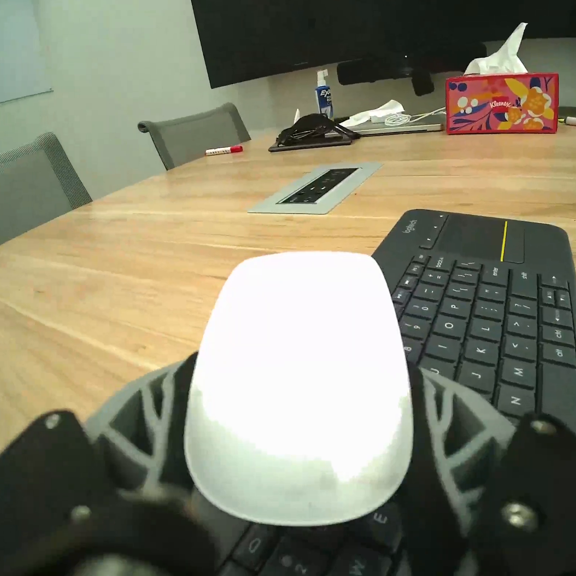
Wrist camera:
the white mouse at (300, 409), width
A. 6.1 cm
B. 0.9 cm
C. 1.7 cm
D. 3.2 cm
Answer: A.
